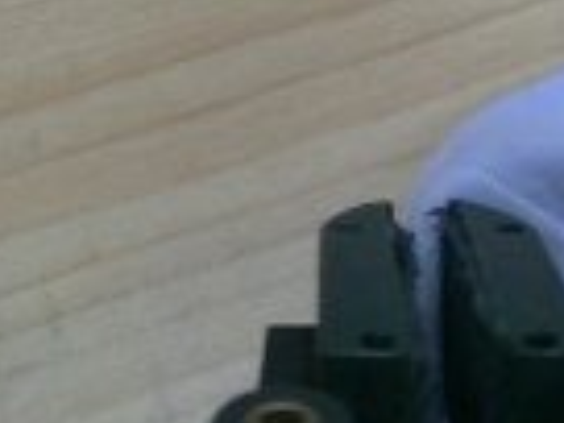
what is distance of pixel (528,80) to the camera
around 14.0 cm

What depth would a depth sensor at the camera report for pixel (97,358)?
around 12.4 cm

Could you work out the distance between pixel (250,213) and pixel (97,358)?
around 3.0 cm

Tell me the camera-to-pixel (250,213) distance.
around 13.3 cm

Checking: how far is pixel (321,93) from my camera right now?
around 14.1 cm

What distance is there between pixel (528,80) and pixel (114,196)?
around 6.7 cm

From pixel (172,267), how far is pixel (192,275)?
around 0.3 cm

